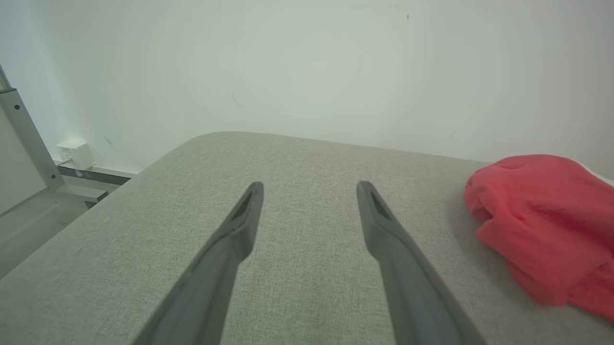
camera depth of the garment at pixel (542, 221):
7.7 in
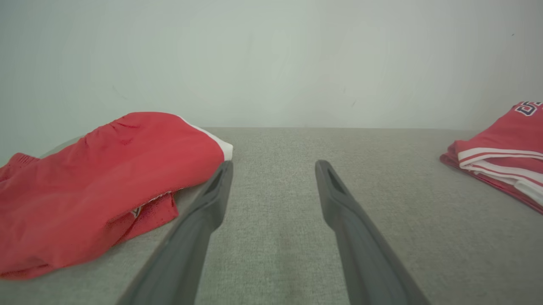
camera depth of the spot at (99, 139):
9.9 in
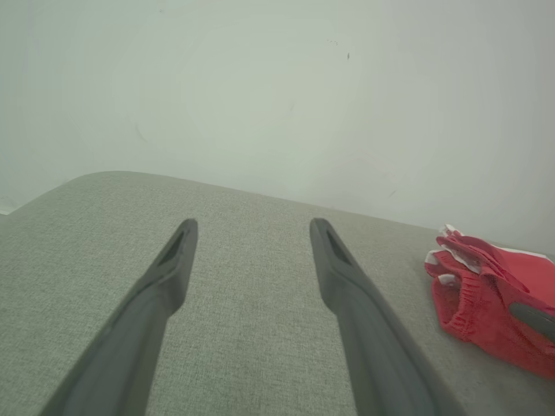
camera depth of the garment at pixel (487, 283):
9.8 in
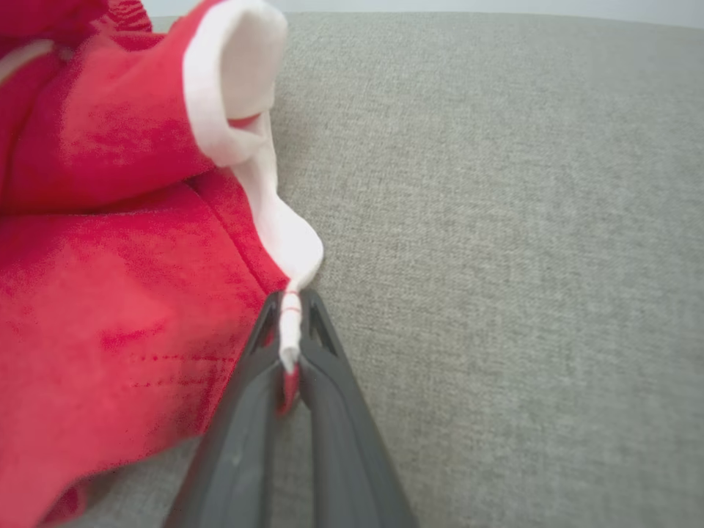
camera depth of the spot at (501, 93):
6.6 in
